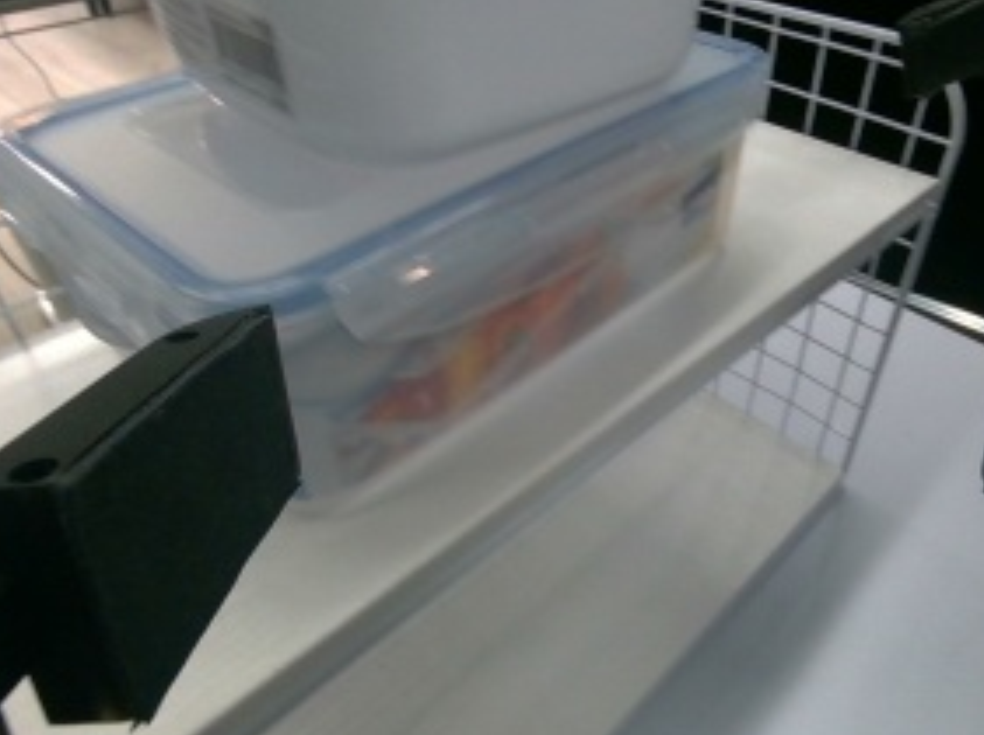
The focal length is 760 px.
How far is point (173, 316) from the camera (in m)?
0.143
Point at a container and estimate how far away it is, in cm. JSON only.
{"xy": [404, 47], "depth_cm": 14.4}
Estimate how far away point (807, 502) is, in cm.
42.5
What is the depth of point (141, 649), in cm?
6.3
